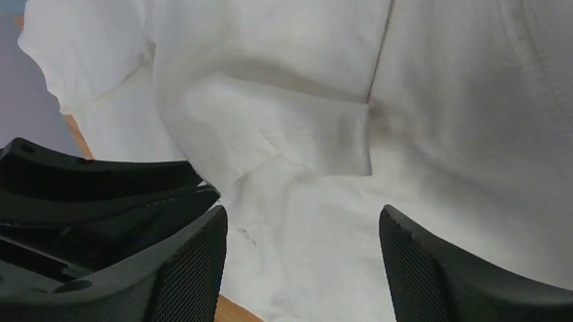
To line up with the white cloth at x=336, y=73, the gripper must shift right.
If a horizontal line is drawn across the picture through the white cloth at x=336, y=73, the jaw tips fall below it.
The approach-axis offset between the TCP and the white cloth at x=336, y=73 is 5.0 cm.
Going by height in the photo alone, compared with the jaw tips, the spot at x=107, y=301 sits lower.
